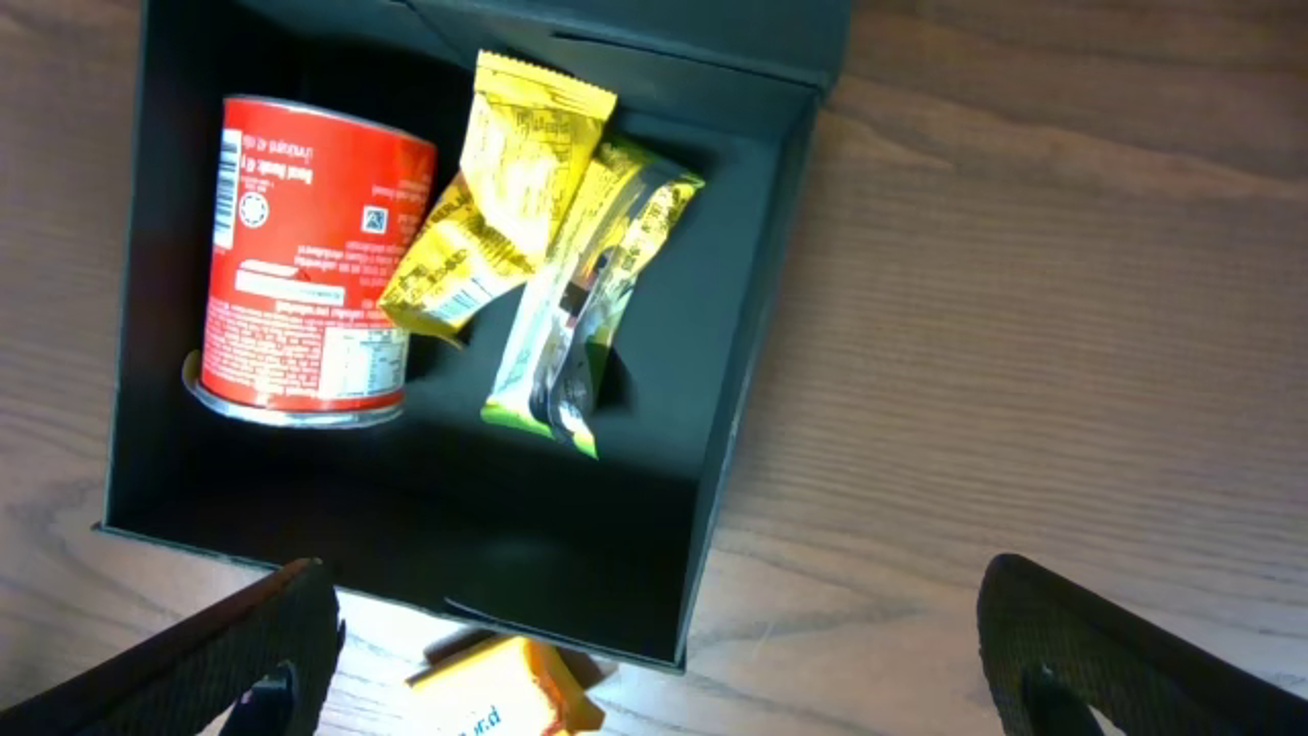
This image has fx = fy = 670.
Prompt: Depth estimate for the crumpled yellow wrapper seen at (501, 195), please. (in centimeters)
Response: Around 22.4 cm

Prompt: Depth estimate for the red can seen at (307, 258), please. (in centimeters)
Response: Around 20.5 cm

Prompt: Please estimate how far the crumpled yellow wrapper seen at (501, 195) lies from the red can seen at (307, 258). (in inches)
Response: Around 2.5 in

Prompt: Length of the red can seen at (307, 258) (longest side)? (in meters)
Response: Around 0.099 m

